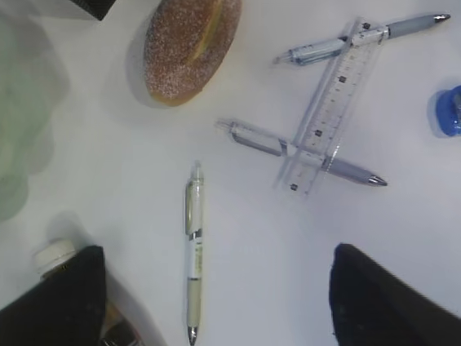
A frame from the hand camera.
[request] To get the tool pointing straight at the bread, which way do I go and by how much? Measure in centimeters.
[reply] left by 1.9 / up by 5.8
[request] How far is the bread beyond where the jaws currently end, along the gripper axis? Measure in centimeters. Leave out the unit.
[reply] 21.2
